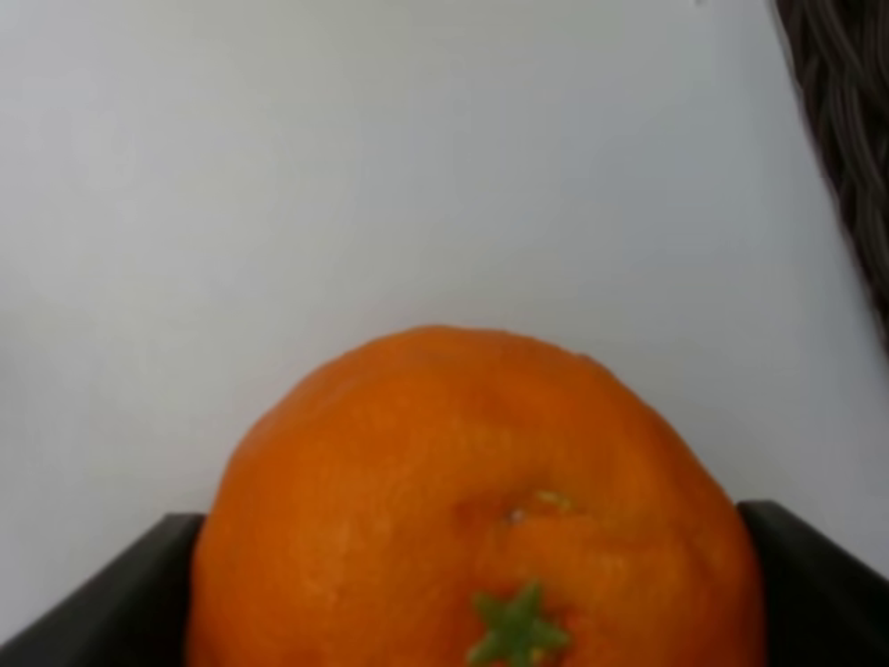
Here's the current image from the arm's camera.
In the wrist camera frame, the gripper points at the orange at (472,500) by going up.
